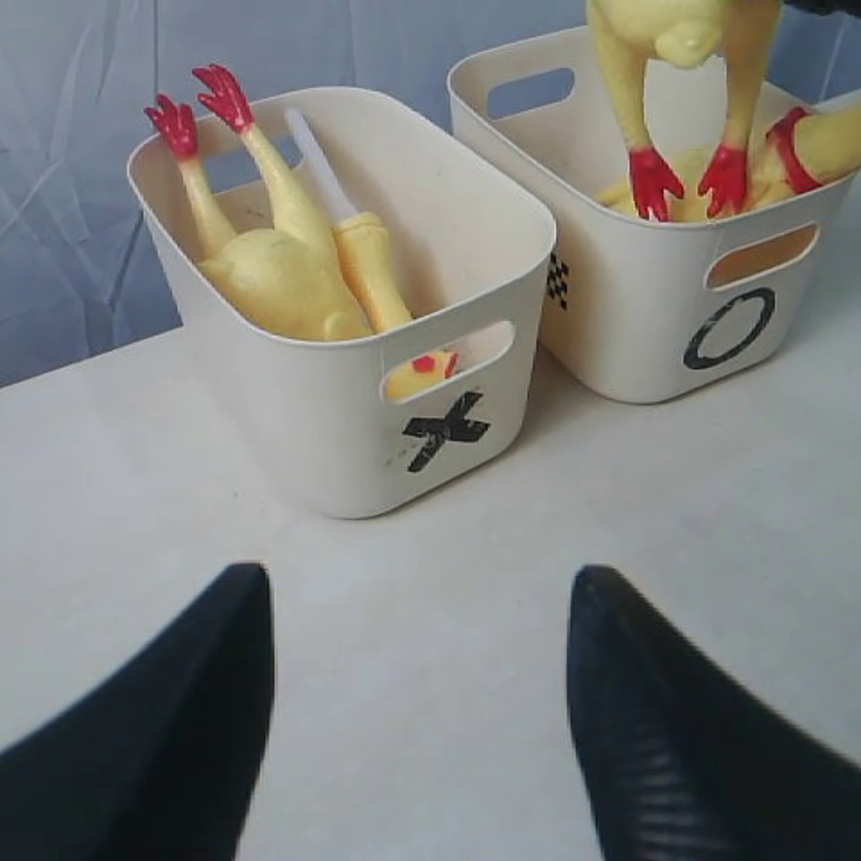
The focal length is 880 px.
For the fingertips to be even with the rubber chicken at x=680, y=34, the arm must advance 33.0 cm.
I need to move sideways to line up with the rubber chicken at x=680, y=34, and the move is 11.7 cm right.
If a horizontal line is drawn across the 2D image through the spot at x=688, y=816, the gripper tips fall above it.
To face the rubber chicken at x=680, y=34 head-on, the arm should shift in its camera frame up.
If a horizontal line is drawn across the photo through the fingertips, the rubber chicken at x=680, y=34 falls above it.
